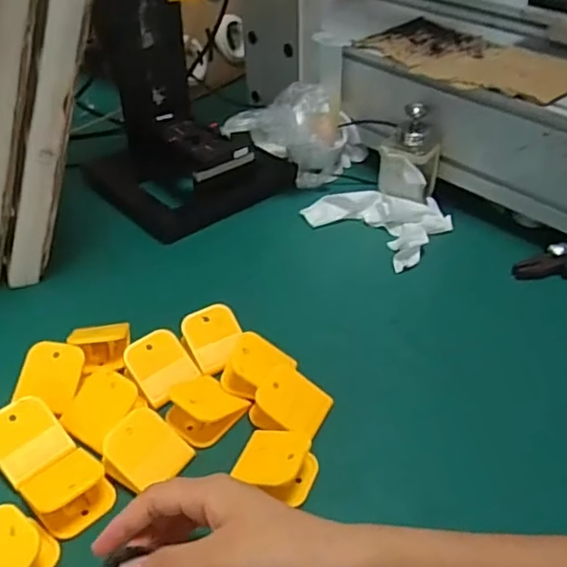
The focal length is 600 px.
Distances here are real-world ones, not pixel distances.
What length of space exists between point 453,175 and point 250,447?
0.40 meters

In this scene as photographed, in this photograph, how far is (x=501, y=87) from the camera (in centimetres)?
57.9

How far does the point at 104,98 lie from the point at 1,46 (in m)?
0.45

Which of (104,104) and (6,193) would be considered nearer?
(6,193)

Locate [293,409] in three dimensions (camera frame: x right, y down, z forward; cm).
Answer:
(0.8, 9.5, 45.0)

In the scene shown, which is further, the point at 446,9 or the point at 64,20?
the point at 446,9

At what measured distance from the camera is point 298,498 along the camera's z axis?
41.4 centimetres

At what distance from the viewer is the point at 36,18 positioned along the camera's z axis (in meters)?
0.46

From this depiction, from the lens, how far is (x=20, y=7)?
1.449ft

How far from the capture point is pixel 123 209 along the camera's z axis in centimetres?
67.3

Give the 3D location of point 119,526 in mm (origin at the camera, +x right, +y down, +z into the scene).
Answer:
(-90, 133, 329)

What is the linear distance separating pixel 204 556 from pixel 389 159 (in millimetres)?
474

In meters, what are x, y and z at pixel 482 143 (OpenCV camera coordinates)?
(0.213, -0.150, 0.635)

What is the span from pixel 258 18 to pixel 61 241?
37.2 cm

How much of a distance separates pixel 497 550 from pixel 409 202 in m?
0.41

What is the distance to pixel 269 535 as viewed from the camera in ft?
0.94

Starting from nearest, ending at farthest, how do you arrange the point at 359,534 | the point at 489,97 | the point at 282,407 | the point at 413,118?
the point at 359,534 < the point at 282,407 < the point at 489,97 < the point at 413,118

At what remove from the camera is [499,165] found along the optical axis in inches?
24.77

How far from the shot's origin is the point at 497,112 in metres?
0.60

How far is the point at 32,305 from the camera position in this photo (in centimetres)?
60.0

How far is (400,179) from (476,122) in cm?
9.8

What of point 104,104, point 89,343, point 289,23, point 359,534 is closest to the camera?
point 359,534

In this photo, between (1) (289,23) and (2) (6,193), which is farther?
(1) (289,23)
